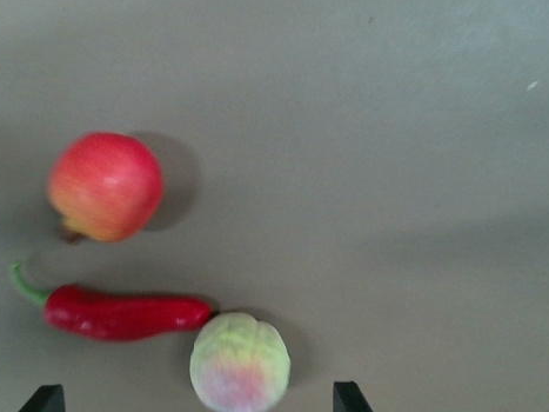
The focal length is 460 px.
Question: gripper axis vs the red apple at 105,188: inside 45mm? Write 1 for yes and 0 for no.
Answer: 0

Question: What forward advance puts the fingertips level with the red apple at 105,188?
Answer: It's 14.2cm.

